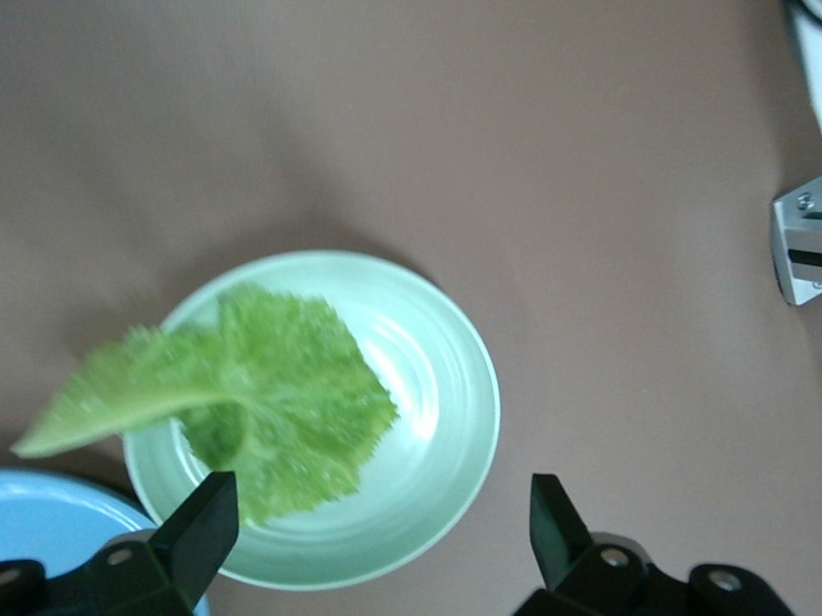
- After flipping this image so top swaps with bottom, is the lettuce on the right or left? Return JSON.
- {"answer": "left"}
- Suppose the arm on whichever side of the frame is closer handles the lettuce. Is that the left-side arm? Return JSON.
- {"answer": "yes"}
